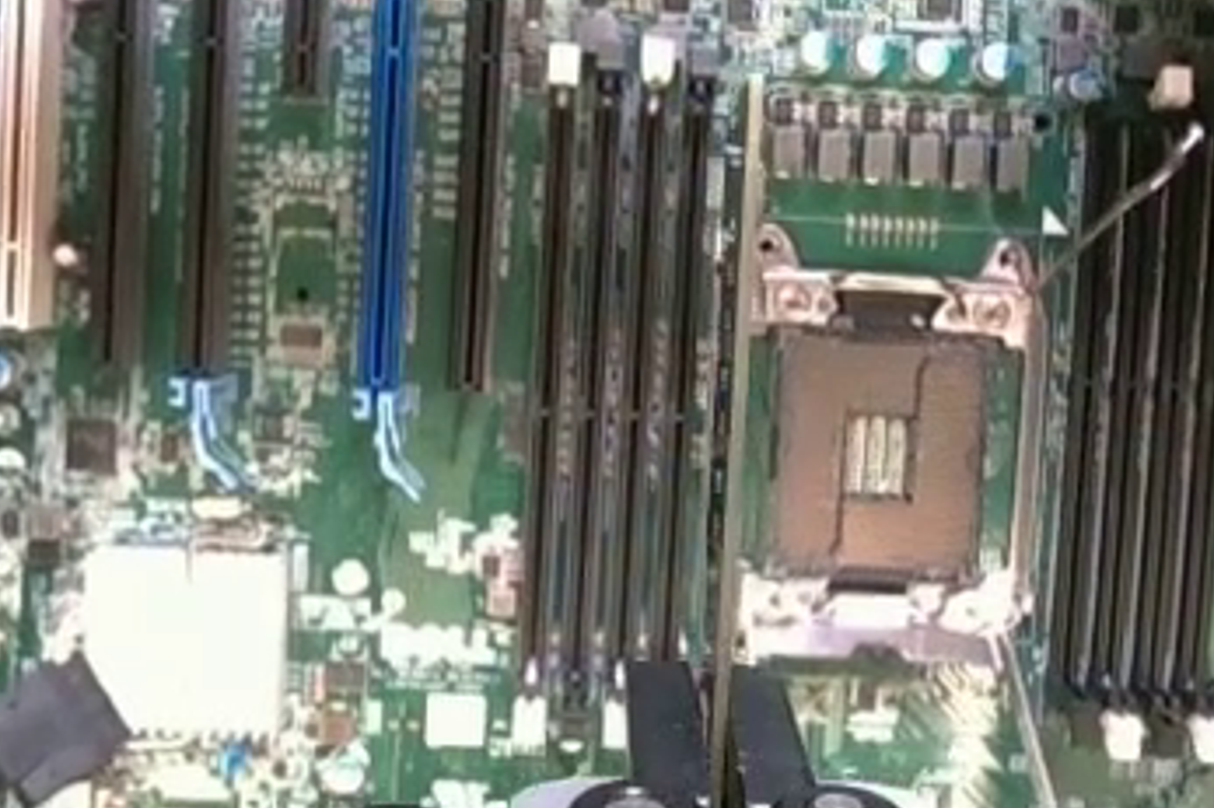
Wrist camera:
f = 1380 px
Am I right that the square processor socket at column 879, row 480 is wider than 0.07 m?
no
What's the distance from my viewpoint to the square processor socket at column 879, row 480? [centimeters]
31.9 cm
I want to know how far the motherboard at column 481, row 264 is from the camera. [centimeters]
30.9 cm
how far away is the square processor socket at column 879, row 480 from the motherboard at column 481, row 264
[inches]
4.1 in
